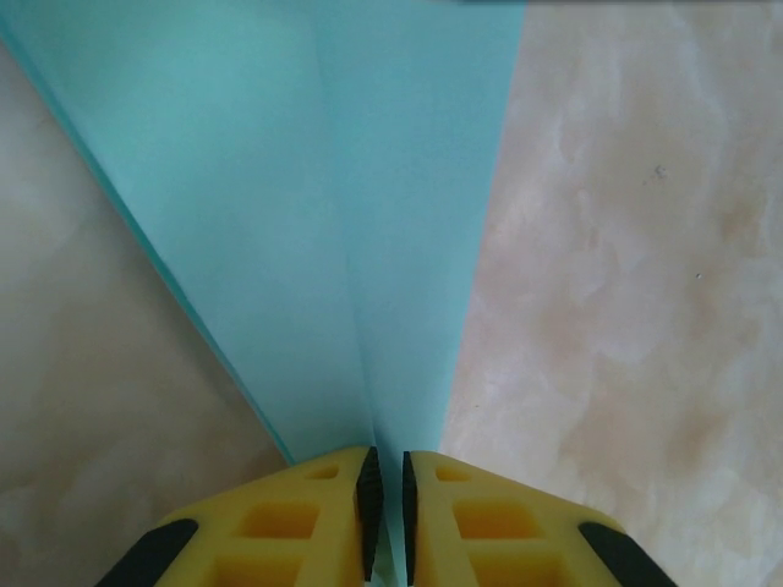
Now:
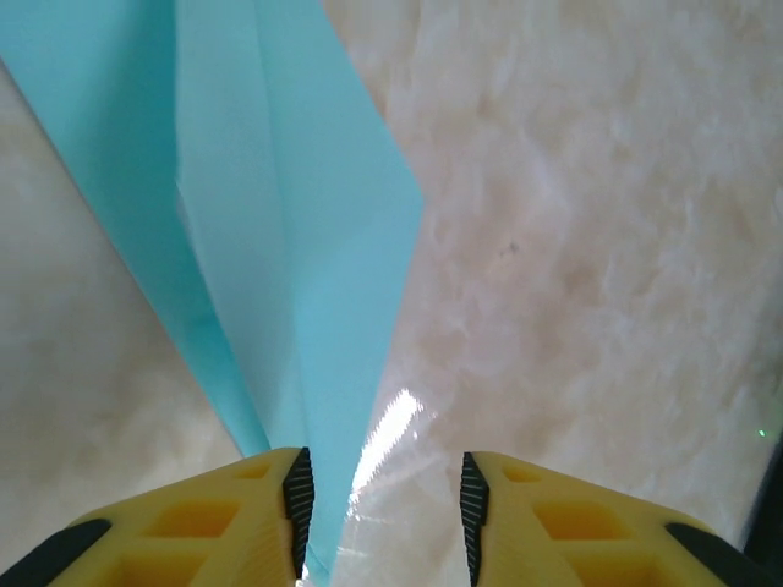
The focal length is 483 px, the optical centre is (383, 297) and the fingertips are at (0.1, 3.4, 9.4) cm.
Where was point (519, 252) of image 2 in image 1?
[666, 177]
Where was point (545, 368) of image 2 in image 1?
[697, 347]
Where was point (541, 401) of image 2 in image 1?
[694, 394]
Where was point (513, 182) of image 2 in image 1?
[656, 78]
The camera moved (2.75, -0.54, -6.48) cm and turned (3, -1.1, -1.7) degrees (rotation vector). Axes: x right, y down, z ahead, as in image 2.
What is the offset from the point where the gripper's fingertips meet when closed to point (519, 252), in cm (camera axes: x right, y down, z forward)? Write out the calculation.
Match in image 1: (666, 177)
Lens distortion: small
Corrected for the turn = (666, 177) rotated by (-3, 1.1, 1.7) degrees = (678, 211)
Shift in x = 678 - 519 = 159 px
Pixels from centre = 678 - 383 = 295 px
Depth = (focal length * move right - pixels from centre * move ahead) / shift = (483 * 2.75 - 295 * (-6.48)) / 159 = (1328.25 - (-1911.6)) / 159 = 3239.85 / 159 = 20.4 cm
Right of the camera = (x - centre x) * depth / focal length = (519 - 383) * 20.4 / 483 = 5.7 cm
Down from the camera = (y - centre y) * depth / focal length = (252 - 297) * 20.4 / 483 = -1.9 cm
Offset = (right, down, depth) - fingertips = (5.7, -1.9, 20.4) - (0.1, 3.4, 9.4) = (5.6, -5.3, 11.0) cm
Between the fingers? no
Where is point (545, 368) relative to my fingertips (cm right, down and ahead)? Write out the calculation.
Match in image 1: (697, 347)
Lens distortion: small
Corrected for the turn = (697, 347) rotated by (-3, 1.1, 1.7) degrees = (711, 383)
Shift in x = 711 - 545 = 166 px
Pixels from centre = 711 - 383 = 328 px
Depth = (focal length * move right - pixels from centre * move ahead) / shift = (483 * 2.75 - 328 * (-6.48)) / 166 = (1328.25 - (-2125.44)) / 166 = 3453.69 / 166 = 20.8 cm
Right of the camera = (x - centre x) * depth / focal length = (545 - 383) * 20.8 / 483 = 7.0 cm
Down from the camera = (y - centre y) * depth / focal length = (368 - 297) * 20.8 / 483 = 3.1 cm
Offset = (right, down, depth) - fingertips = (7.0, 3.1, 20.8) - (0.1, 3.4, 9.4) = (6.9, -0.3, 11.4) cm
Between the fingers? no
